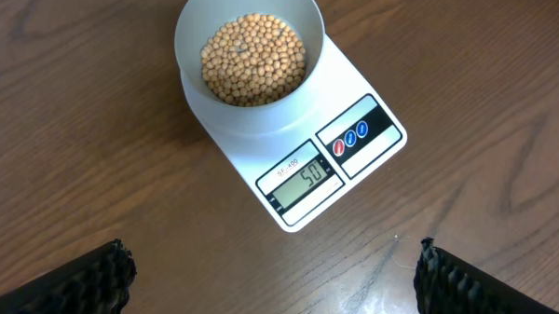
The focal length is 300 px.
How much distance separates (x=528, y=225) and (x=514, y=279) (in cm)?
5.3

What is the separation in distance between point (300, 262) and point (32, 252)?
10.66 inches

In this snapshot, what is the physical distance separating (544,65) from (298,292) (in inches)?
13.43

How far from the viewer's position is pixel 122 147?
313 mm

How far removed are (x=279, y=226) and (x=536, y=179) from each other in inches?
10.10

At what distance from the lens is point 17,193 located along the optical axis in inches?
12.19

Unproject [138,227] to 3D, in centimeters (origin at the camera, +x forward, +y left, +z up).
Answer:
(30.1, 14.2, -7.1)

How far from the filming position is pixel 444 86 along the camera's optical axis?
31.3 cm

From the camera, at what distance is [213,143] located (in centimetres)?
31.1

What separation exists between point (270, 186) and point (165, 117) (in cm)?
13.6

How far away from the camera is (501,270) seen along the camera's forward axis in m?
0.286

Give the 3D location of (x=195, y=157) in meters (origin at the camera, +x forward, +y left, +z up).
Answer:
(0.310, 0.087, -0.001)

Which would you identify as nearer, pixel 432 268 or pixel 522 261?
pixel 432 268

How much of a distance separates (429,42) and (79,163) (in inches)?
15.39

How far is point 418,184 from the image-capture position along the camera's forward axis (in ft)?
0.982

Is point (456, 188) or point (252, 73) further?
point (456, 188)

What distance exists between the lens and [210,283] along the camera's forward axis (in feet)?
0.956

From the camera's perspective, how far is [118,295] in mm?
92

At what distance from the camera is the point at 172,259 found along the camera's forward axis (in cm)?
29.6

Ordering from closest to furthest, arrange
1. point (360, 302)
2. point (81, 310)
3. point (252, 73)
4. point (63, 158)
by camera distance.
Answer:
point (81, 310) → point (252, 73) → point (360, 302) → point (63, 158)

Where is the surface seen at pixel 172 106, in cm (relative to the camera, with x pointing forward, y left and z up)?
(31.8, 11.3, 5.3)

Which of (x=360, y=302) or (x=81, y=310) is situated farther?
(x=360, y=302)

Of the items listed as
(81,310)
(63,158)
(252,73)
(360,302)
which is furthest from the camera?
(63,158)
